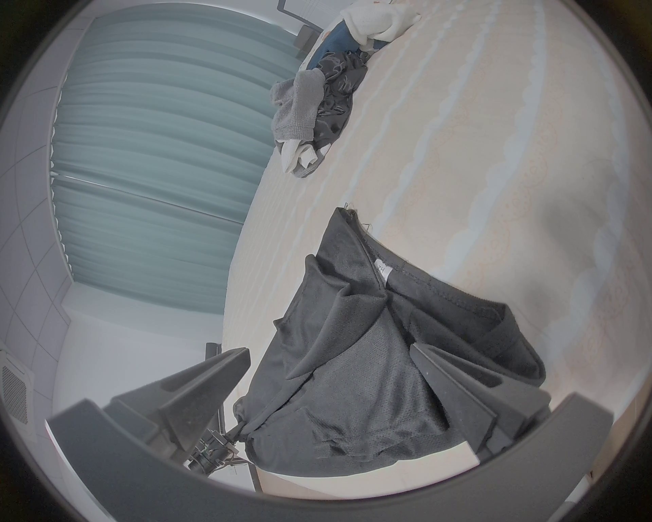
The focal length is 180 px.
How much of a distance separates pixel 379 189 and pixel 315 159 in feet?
0.61

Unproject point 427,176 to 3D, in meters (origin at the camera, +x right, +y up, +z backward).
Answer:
(0.084, 0.070, -0.125)

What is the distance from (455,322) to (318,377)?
0.14 metres

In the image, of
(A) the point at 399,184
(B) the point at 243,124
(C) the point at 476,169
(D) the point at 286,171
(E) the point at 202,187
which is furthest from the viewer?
(E) the point at 202,187

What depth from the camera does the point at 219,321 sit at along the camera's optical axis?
2.34 metres

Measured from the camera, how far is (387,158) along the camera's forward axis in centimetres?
16.6

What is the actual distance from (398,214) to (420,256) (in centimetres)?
4.4

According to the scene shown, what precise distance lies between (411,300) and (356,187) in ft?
0.48

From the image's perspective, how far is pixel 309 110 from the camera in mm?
243

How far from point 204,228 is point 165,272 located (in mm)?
860

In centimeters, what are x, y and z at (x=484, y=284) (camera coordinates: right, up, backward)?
(9.2, -1.3, -8.0)

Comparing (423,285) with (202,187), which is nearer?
(423,285)

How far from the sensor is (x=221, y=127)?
1.04 metres

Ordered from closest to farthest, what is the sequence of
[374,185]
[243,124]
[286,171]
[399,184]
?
[399,184] < [374,185] < [286,171] < [243,124]

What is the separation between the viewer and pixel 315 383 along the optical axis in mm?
162

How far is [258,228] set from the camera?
2.240ft

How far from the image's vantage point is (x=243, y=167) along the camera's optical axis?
1317mm

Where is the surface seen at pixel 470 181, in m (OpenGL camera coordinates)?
(0.100, 0.055, -0.095)

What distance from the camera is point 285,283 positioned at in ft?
1.03

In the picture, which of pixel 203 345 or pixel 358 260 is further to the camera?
pixel 203 345

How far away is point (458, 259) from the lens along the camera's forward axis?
0.317 ft

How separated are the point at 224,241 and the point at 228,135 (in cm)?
103.4

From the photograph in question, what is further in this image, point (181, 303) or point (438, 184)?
point (181, 303)
